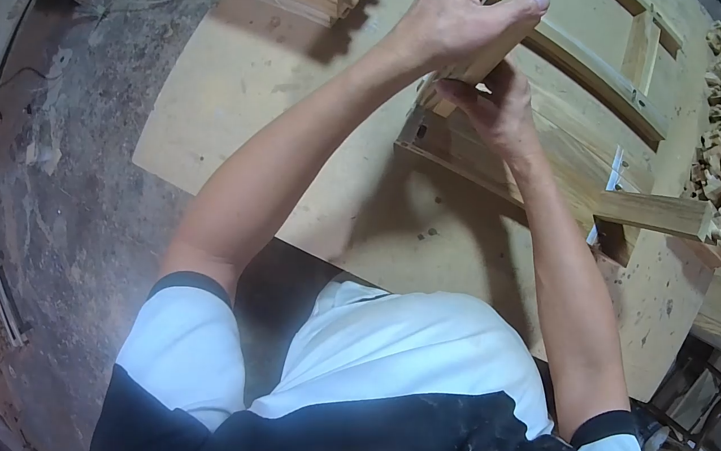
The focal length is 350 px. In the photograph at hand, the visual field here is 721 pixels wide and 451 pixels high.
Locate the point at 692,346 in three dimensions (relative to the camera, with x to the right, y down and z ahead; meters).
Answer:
(1.853, 0.626, 1.181)

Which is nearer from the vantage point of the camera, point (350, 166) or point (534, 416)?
point (534, 416)

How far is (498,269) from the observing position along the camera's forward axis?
1.694 feet

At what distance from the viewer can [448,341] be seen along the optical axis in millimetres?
289

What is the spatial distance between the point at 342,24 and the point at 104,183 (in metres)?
1.352

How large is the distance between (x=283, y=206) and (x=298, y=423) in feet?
0.545

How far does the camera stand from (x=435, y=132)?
454mm

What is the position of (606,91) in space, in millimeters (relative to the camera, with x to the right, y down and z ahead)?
(414, -250, 462)

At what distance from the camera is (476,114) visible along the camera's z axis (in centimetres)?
33.7

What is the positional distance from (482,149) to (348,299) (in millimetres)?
284

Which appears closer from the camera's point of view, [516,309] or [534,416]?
[534,416]

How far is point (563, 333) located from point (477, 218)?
24.1cm

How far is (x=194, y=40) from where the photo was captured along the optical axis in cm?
45.6

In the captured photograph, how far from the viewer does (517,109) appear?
317 mm

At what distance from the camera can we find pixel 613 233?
1.522 feet

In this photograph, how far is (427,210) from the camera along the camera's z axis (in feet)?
1.646

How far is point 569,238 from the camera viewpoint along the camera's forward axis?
0.309m

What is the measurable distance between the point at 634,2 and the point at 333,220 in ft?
2.501

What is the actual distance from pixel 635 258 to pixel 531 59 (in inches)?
16.76

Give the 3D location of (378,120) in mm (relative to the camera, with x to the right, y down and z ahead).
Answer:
(23, -152, 490)
